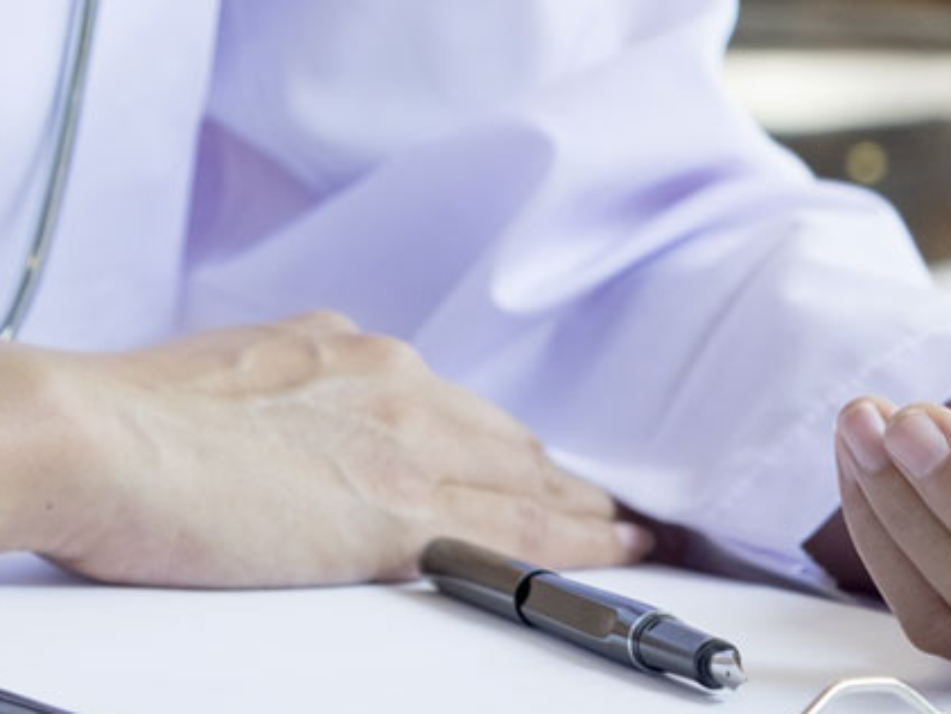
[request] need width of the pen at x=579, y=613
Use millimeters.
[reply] 12
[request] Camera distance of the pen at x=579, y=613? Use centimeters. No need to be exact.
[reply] 83
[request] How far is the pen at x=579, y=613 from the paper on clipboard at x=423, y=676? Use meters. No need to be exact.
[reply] 0.04
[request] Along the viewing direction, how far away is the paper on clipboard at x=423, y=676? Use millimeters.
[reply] 798
